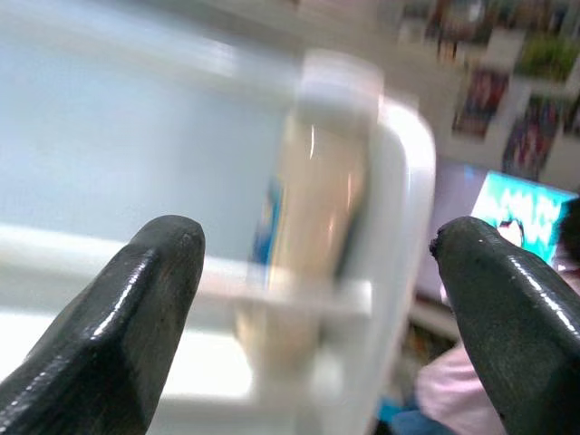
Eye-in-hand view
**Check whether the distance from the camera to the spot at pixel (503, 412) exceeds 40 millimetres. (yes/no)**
Yes

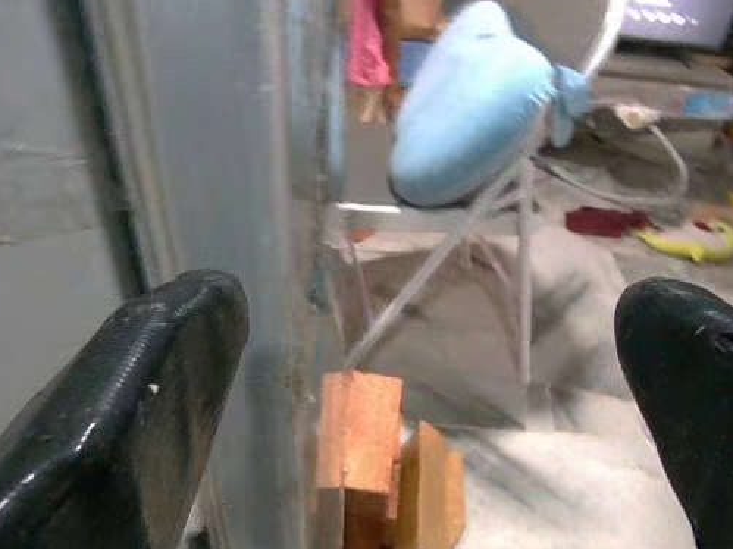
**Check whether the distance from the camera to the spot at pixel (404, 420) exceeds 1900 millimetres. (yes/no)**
No

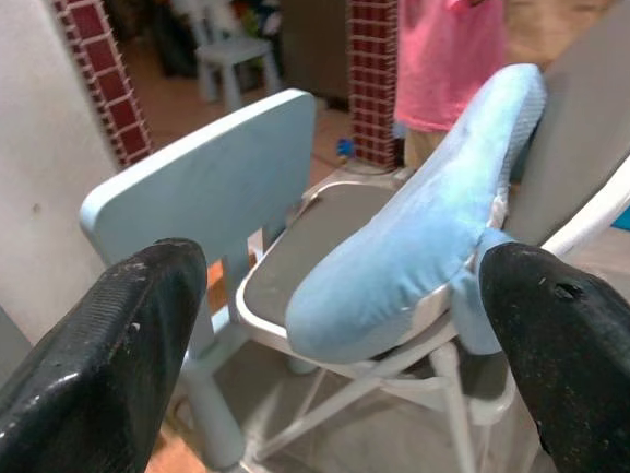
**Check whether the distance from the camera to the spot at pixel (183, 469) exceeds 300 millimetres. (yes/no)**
Yes

